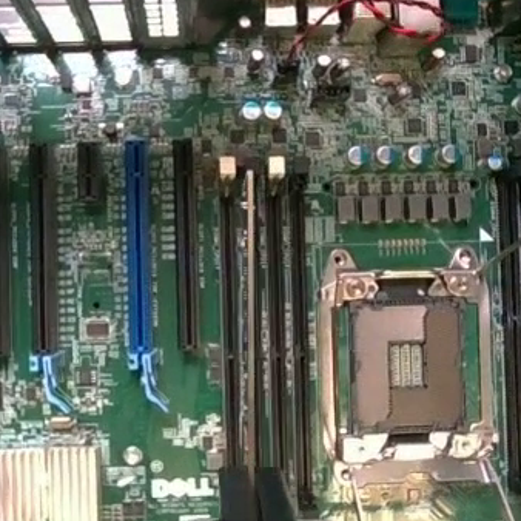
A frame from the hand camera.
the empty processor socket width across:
7.6 centimeters
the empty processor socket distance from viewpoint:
26.7 centimeters
